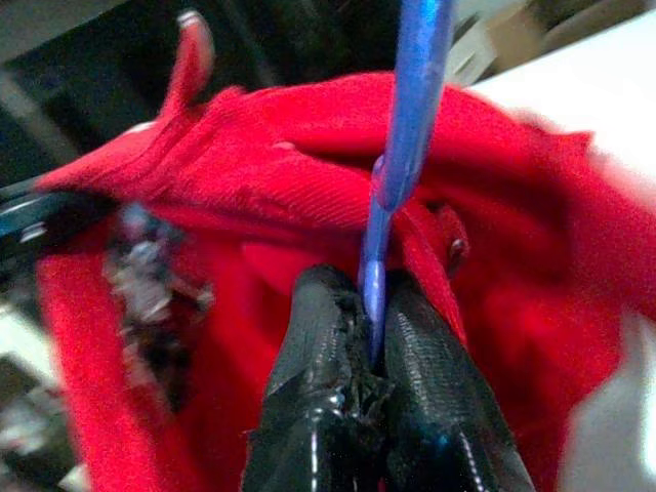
Input: Depth-wise, which is further back, pixel (443, 359) or pixel (256, 216)?
Output: pixel (256, 216)
Input: checking depth order, pixel (412, 328) or pixel (318, 174) nearer the camera?
Output: pixel (412, 328)
Input: Say whether pixel (323, 165) is located less than 4cm from the camera that shot this. Yes or no?
Output: no
Input: Looking at this photo, what's the depth of pixel (274, 199), in cm? No need to be exact. Just the number.
Output: 9
